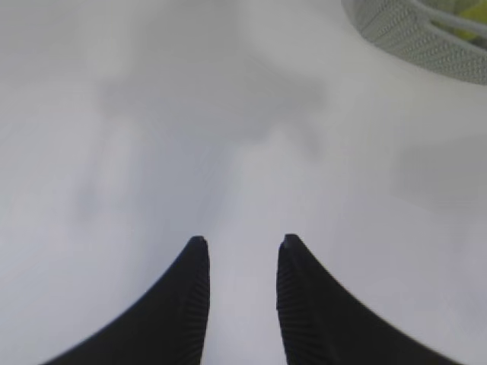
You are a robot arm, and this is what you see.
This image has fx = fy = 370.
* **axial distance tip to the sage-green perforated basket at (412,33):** 5.4 in
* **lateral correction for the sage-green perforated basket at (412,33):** right
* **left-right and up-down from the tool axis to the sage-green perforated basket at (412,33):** right 4.1 in, up 2.1 in
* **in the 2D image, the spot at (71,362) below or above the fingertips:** below
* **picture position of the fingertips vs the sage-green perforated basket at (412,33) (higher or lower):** lower
